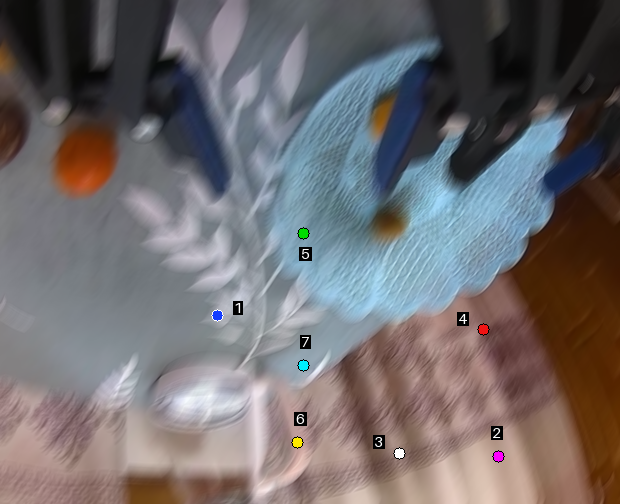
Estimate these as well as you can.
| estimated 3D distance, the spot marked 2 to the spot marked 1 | 44.1 inches. |
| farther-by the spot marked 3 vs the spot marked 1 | 11.3 inches. |
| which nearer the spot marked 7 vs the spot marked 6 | The spot marked 6. |
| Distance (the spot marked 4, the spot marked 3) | 36.6 inches. |
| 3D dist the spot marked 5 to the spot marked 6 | 9.0 inches. |
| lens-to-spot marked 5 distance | 8.8 inches. |
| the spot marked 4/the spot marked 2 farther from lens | The spot marked 4. |
